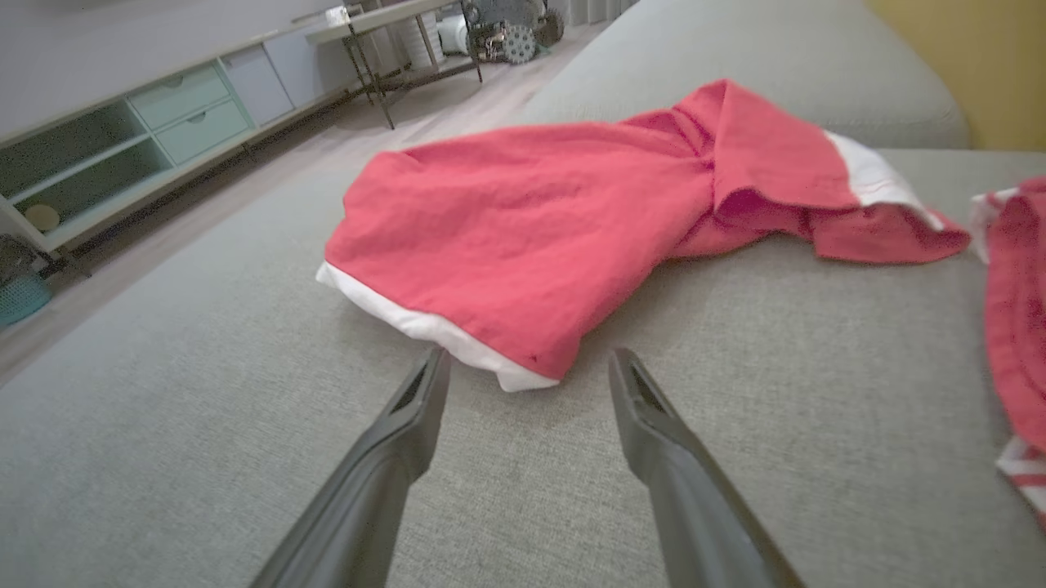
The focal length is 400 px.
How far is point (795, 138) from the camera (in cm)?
20.9
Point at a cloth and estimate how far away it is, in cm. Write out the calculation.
Location: (510, 227)
Opposite edges: (346, 295), (899, 176)
Span in the image = √((899 - 346)² + (295 - 176)²) = 566 px
Actual span ≈ 27.2 cm
Depth = focal length × actual span / span in the image = 400 × 27.2 / 566 = 19.2 cm
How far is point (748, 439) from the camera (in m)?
0.143
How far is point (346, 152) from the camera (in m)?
1.878
